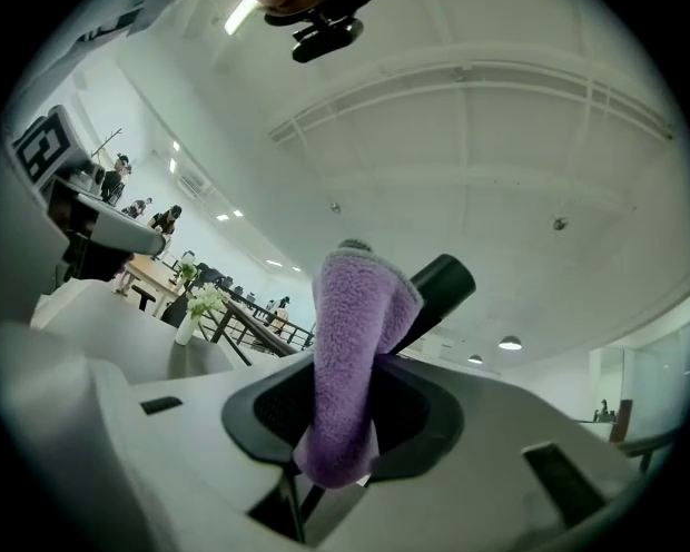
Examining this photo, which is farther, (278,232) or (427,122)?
(278,232)

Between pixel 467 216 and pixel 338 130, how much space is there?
239.2 cm

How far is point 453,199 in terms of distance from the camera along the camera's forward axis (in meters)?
2.180

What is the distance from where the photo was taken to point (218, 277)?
1138mm

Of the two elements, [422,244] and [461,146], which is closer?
[461,146]

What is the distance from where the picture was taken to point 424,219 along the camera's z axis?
9.036 ft

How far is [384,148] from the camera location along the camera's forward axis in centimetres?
201.5

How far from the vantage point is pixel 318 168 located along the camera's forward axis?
2749mm

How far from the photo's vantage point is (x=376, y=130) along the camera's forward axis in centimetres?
181.8

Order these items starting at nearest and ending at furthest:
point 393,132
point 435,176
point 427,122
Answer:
1. point 427,122
2. point 393,132
3. point 435,176

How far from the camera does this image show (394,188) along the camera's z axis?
2.521 metres

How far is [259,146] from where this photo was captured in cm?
222.2

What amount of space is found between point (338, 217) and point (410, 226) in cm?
161.0

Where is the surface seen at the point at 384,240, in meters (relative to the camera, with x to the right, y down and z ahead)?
(0.890, -0.788, 3.683)

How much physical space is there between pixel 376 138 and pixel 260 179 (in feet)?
6.588

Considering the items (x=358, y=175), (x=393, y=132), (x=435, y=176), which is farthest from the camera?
(x=358, y=175)

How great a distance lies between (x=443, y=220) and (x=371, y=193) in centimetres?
136.0

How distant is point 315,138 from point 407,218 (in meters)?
2.115

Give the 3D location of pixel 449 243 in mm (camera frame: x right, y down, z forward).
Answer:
(1981, -616, 2878)

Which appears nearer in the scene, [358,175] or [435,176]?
[435,176]

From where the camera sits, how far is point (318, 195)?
3.371 meters

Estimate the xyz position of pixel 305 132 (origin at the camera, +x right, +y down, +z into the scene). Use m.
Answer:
(-0.635, -2.304, 2.172)

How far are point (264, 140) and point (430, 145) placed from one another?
261.2cm
